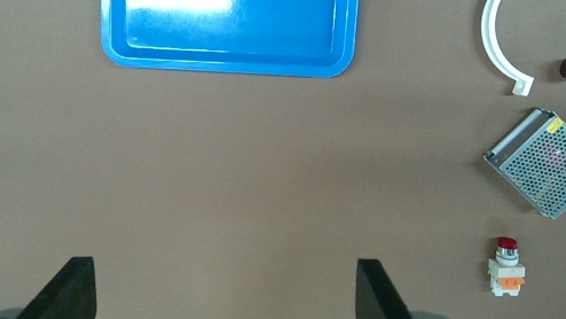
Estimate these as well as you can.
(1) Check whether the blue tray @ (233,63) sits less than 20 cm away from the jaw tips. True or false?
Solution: False.
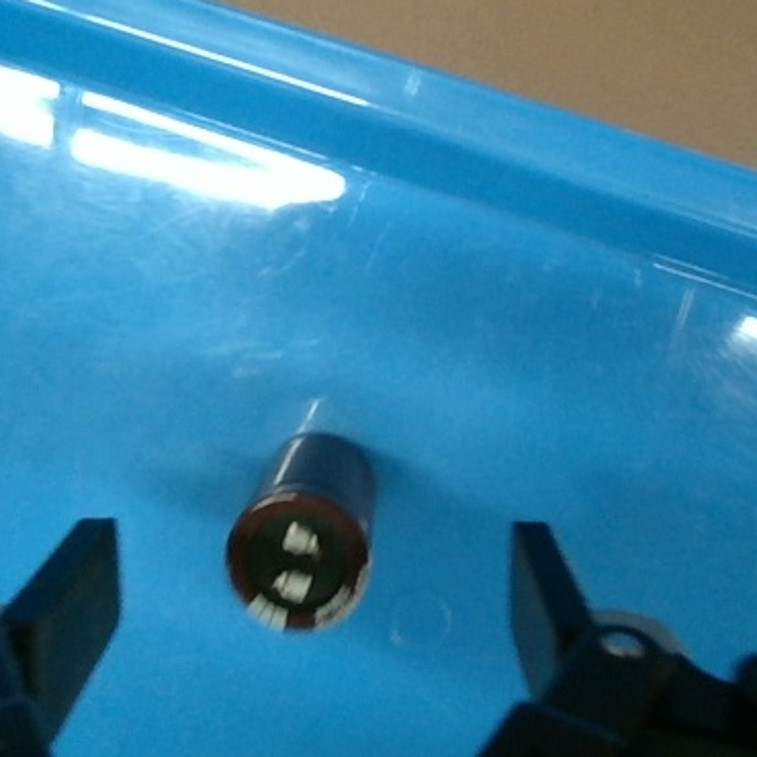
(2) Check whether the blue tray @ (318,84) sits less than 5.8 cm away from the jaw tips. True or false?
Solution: False.
